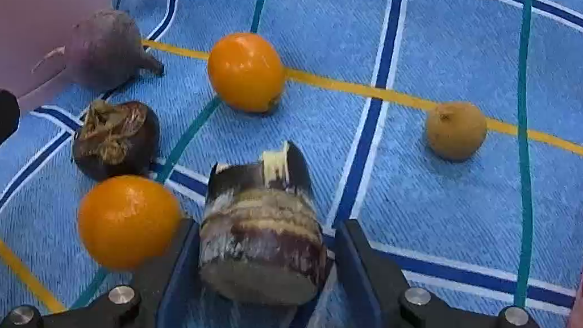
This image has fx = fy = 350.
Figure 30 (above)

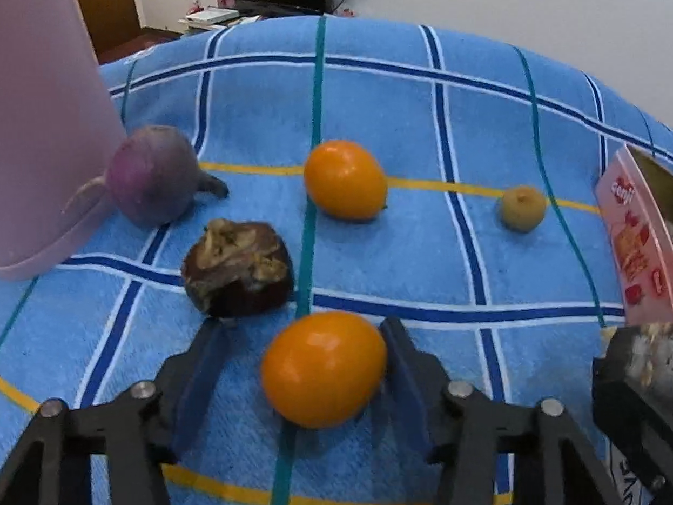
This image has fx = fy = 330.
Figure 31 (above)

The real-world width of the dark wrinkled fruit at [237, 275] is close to 1.6 inches.
